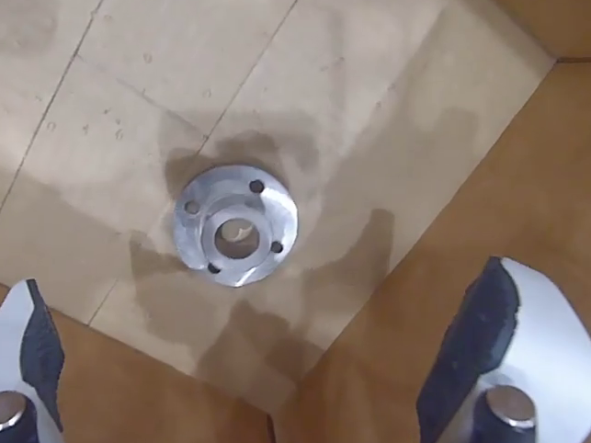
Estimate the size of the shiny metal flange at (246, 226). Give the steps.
Physical size ≈ 5.4 cm
Edges: (174, 226), (297, 226)
Size in pixels = 297 - 174 = 123 px
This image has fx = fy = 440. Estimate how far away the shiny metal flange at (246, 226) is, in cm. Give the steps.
Depth = focal length · physical size / size in pixels = 440 · 5.4 / 123 = 19.3 cm
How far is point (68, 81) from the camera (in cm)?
17.2
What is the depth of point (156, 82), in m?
0.175
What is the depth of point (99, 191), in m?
0.190
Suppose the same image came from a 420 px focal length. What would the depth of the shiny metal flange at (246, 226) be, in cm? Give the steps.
Depth = focal length · physical size / size in pixels = 420 · 5.4 / 123 = 18.4 cm
